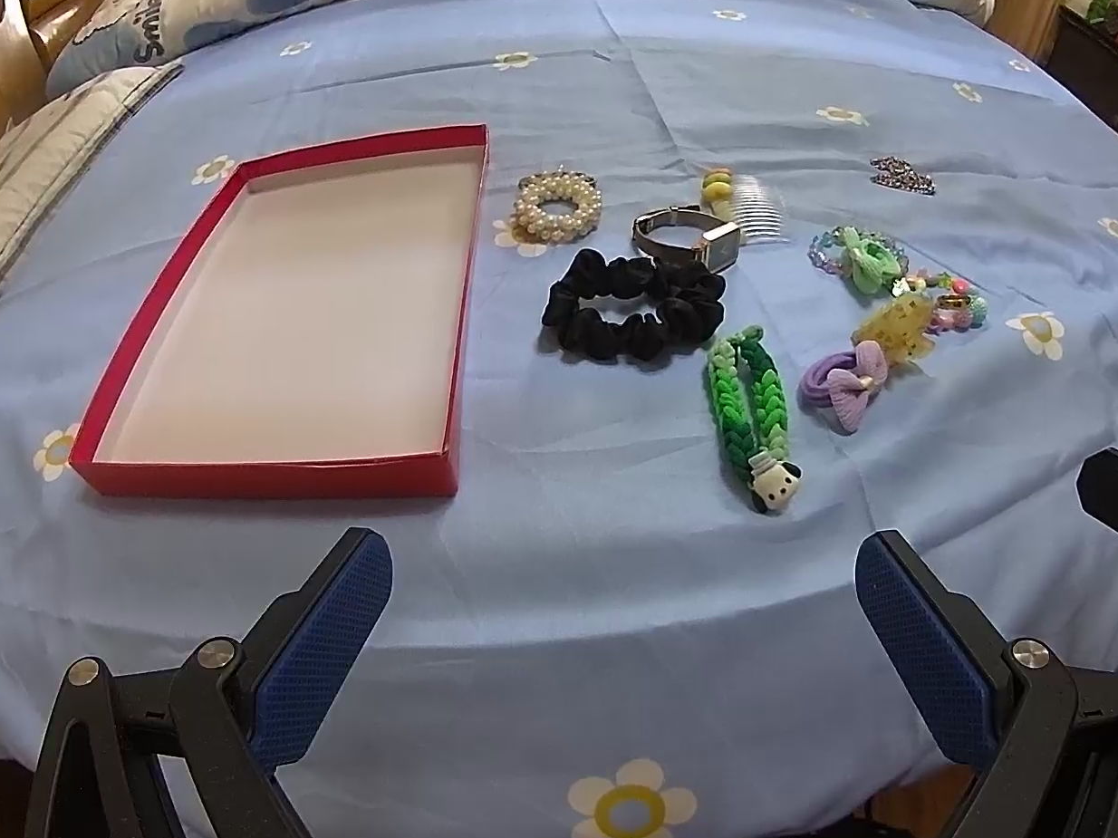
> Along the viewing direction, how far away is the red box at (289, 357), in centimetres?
Close to 25.8 centimetres.
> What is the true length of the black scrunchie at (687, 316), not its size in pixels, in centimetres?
Roughly 8.5 centimetres at its longest.
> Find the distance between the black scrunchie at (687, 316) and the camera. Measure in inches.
Approximately 10.5 inches.
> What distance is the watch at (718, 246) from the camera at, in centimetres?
It's 31.1 centimetres away.
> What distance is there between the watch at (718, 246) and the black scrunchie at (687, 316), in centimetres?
About 6.8 centimetres apart.
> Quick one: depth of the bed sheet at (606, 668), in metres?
I'd say 0.175 metres.
